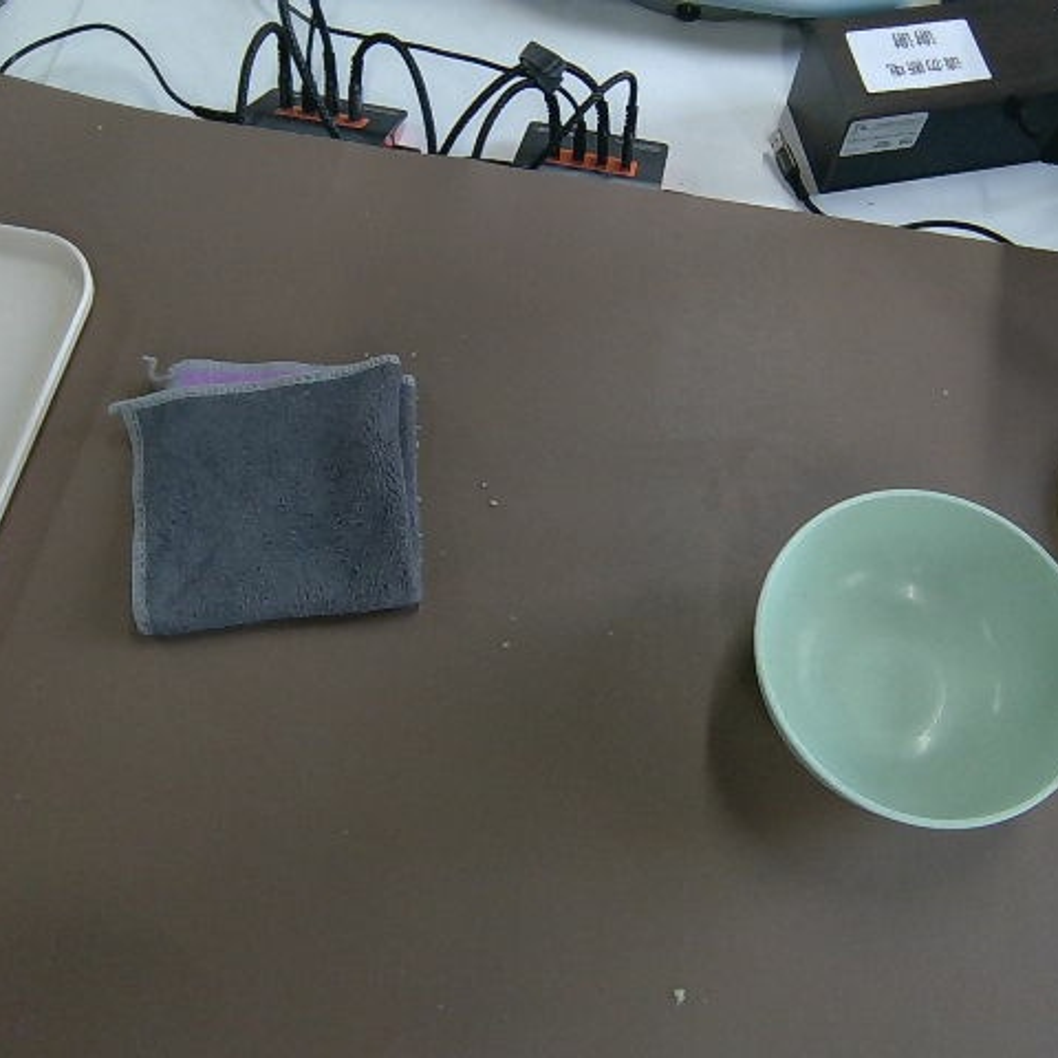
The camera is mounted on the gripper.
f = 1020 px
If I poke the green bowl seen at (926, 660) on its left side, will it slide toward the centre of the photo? no
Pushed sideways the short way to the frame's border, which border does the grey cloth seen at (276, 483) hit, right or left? left
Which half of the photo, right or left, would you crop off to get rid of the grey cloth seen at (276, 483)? left
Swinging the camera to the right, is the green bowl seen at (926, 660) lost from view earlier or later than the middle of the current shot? later
